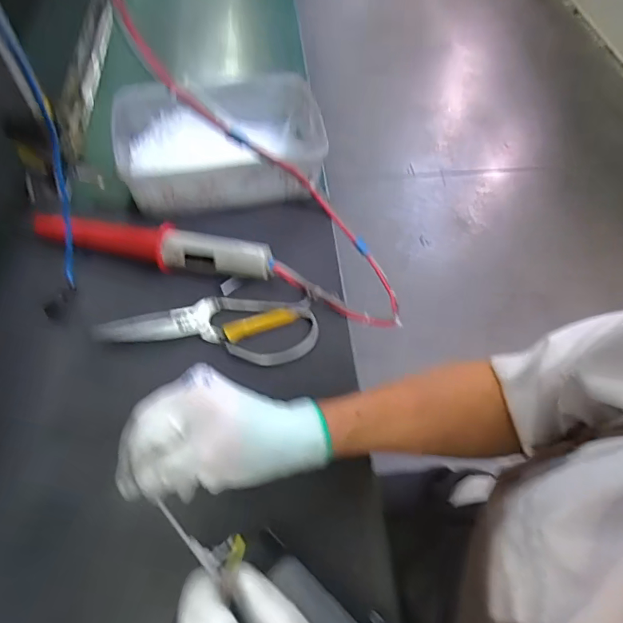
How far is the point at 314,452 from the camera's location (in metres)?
0.327

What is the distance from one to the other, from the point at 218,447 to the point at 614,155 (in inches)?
79.35

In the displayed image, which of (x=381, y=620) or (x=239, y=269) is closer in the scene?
(x=381, y=620)

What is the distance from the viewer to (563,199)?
1.705m

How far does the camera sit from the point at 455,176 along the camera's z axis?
1666 mm

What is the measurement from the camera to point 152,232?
46.6 cm

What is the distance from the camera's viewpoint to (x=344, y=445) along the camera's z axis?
34.5 cm

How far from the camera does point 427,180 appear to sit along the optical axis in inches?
64.88

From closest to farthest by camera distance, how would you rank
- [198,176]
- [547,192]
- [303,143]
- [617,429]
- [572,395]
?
[617,429], [572,395], [198,176], [303,143], [547,192]

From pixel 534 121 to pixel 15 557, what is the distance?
1.935 metres

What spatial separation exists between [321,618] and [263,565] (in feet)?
0.150

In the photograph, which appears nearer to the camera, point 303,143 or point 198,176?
point 198,176

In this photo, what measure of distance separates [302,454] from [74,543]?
0.216m

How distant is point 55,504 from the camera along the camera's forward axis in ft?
1.291

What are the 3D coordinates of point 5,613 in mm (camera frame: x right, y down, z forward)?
(-224, 221, 337)

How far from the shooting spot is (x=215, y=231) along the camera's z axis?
53.0cm

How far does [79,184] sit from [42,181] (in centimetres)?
4.2

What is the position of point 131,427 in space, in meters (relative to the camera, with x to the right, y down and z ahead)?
(-0.128, 0.083, 0.328)

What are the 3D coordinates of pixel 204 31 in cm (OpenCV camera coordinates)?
(-22.4, -58.5, 96.2)

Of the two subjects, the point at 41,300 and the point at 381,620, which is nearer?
the point at 381,620

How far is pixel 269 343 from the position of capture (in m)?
0.437

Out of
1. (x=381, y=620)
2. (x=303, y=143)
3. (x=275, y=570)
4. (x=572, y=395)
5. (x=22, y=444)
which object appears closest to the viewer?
(x=572, y=395)

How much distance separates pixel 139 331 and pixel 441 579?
0.326 meters
